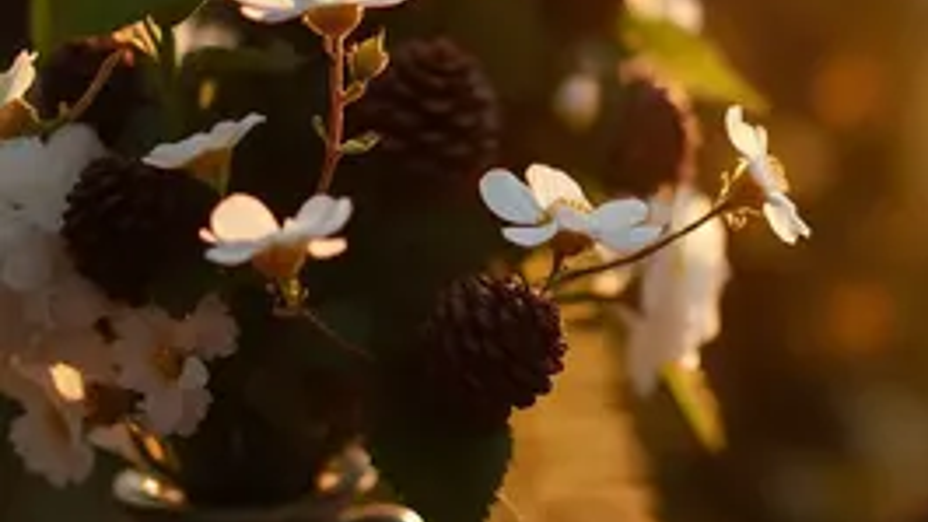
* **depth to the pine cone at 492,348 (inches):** 32.8
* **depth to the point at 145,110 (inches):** 35.0
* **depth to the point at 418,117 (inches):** 34.5
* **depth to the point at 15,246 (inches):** 33.7
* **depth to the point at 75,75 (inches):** 35.4
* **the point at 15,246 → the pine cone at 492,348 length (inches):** 4.7
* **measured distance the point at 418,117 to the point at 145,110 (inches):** 2.8
